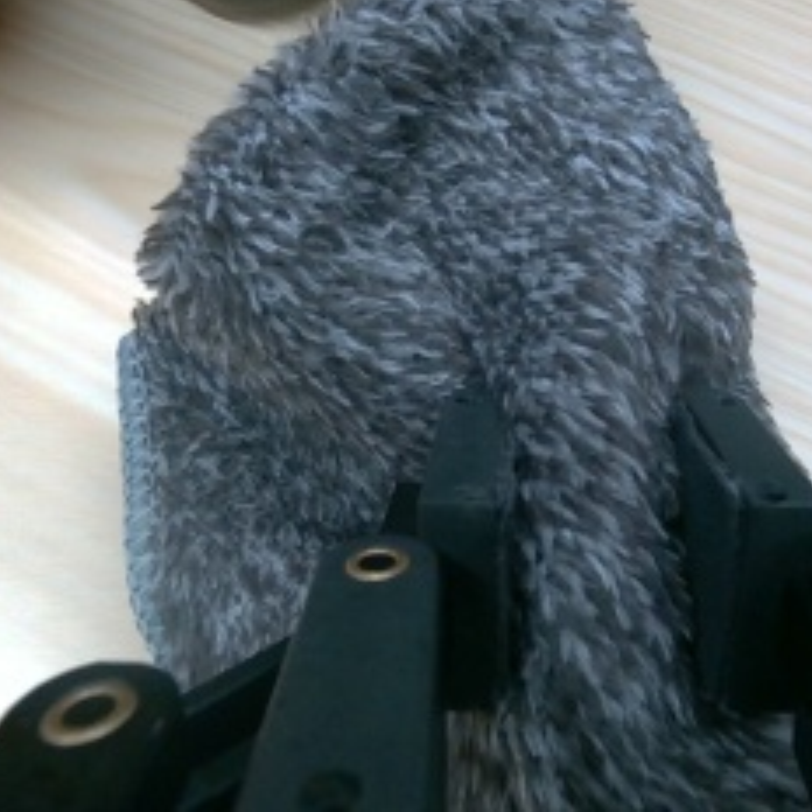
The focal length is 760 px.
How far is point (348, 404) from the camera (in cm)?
10.2
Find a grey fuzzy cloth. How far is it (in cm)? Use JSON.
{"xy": [446, 222], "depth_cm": 11.8}
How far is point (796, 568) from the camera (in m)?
0.075
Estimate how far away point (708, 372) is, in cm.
10.8
